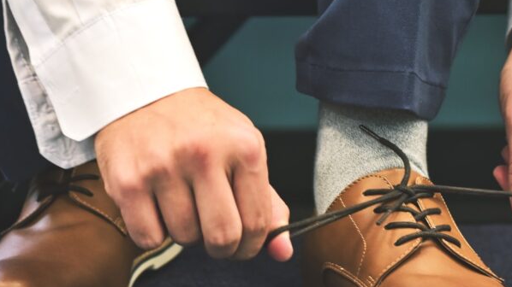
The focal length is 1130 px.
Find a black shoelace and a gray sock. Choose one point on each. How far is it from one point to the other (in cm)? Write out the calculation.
Black shoelace: at (396, 205), depth ≈ 86.8 cm
Gray sock: at (361, 148), depth ≈ 89.6 cm
Difference across the image ≈ 5.1 cm
Depth difference = 89.6 - 86.8 = 2.8 cm
Distance = sqrt(difference across the image^2 + depth difference^2) = sqrt(5.1^2 + 2.8^2) = 5.8 cm
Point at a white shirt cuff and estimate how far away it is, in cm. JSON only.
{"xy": [118, 66], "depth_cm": 72.4}
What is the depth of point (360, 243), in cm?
87.6
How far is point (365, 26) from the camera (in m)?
0.823
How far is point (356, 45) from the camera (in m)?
0.828
